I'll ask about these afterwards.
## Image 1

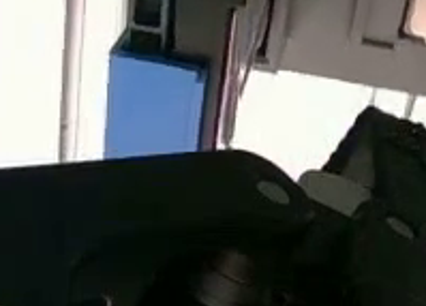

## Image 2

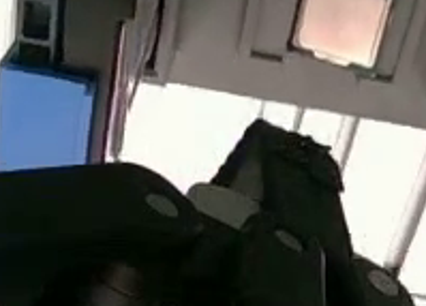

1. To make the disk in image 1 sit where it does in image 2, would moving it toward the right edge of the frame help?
no
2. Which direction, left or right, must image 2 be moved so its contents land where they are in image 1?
right
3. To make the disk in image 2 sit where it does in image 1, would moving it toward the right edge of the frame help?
yes
